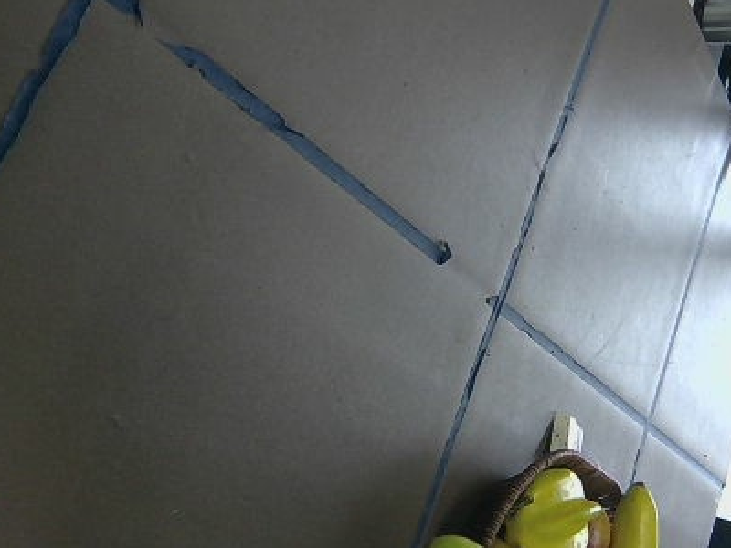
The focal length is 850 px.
Query: Work out how far pixel column 476, row 452 is from the camera's viewpoint.
Result: around 0.66m
Query: what depth is pixel column 298, row 276 at
Result: around 0.47m
Query: Need the closer of pixel column 461, row 168 and pixel column 728, row 46 to the camera.
Result: pixel column 461, row 168
Query: what depth is pixel column 110, row 452 at
Result: around 0.40m
